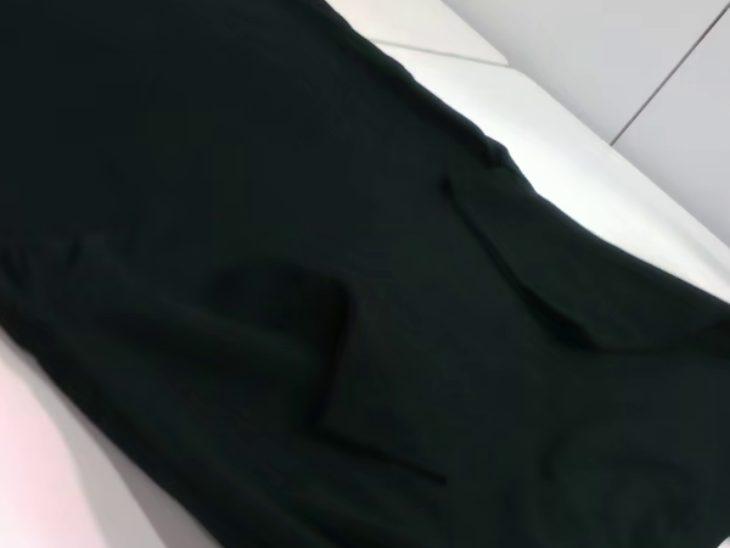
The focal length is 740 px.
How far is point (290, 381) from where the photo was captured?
1.007ft

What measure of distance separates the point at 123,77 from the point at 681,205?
0.750 m

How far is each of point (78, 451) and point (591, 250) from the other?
0.420 meters

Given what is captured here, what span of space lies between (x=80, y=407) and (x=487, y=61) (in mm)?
786

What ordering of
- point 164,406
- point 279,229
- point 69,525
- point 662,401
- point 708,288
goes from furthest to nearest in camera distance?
1. point 708,288
2. point 662,401
3. point 279,229
4. point 164,406
5. point 69,525

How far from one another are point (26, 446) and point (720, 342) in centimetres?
49.5

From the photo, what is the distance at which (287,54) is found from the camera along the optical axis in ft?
1.812

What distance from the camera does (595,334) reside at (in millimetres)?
475

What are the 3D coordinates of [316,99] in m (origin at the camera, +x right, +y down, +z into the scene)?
(-0.034, -0.124, 0.529)

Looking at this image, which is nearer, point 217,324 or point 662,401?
point 217,324

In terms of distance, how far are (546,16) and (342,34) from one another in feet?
1.560

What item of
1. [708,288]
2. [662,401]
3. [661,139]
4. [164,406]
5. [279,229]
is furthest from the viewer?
[661,139]

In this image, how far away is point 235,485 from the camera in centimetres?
24.9

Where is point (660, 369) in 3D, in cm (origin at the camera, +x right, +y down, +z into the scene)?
(19.5, 6.4, 49.6)

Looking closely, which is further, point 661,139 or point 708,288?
point 661,139

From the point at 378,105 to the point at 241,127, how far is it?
158 millimetres

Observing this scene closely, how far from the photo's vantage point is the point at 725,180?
915mm

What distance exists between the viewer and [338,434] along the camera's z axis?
11.91 inches

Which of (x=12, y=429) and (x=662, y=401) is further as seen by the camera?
(x=662, y=401)

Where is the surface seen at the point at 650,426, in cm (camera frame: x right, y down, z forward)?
(16.7, 9.0, 43.8)

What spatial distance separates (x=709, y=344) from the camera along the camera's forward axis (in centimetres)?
55.3

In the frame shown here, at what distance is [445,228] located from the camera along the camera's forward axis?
49.6cm

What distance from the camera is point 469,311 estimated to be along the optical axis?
16.94 inches
